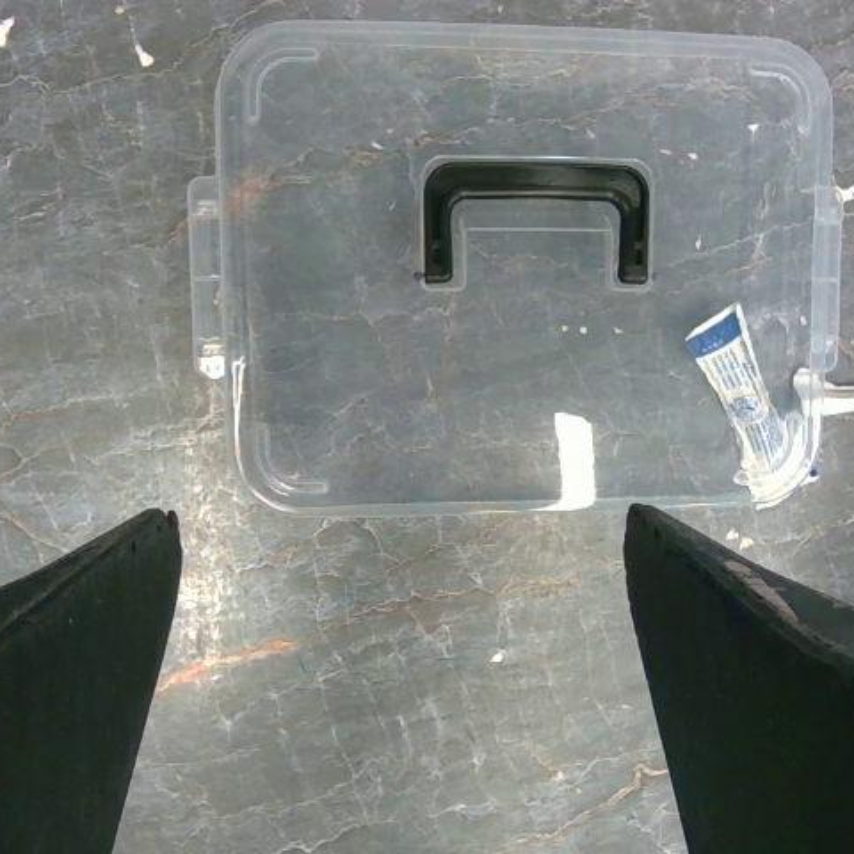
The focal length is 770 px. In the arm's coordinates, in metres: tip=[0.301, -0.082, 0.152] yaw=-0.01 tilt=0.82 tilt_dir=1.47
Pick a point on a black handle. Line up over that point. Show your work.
Black handle: pixel (467, 178)
Spot straight below the gripper: (365, 452)
Offset right in the image ~ 0.033 m
Offset up in the image ~ 0.094 m
Image right, in the arm's axes = (cos(yaw), sin(yaw)) = (cos(-0.01), sin(-0.01)) = (1.000, -0.010)
Image up, in the arm's axes = (-sin(yaw), cos(yaw)) = (0.010, 1.000)
Move = offset right * image right + offset up * image up = 0.033 * (1.000, -0.010) + 0.094 * (0.010, 1.000) = (0.034, 0.094) m
Target = tip + move = (0.301, -0.082) + (0.034, 0.094) = (0.335, 0.012) m
Length of the move = sqrt(0.034**2 + 0.094**2) = 0.100 m
Lined up before moving (within 0.02 m)? 0.100 >= 0.02, so no
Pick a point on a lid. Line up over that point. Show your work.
Lid: pixel (461, 378)
Spot straight below the gripper: (365, 452)
Offset right in the image ~ 0.037 m
Offset up in the image ~ 0.027 m
Image right, in the arm's axes = (cos(yaw), sin(yaw)) = (cos(-0.01), sin(-0.01)) = (1.000, -0.010)
Image up, in the arm's axes = (-sin(yaw), cos(yaw)) = (0.010, 1.000)
Move = offset right * image right + offset up * image up = 0.037 * (1.000, -0.010) + 0.027 * (0.010, 1.000) = (0.037, 0.027) m
Target = tip + move = (0.301, -0.082) + (0.037, 0.027) = (0.338, -0.055) m
Length of the move = sqrt(0.037**2 + 0.027**2) = 0.046 m
Lined up before moving (within 0.02 m)? 0.046 >= 0.02, so no
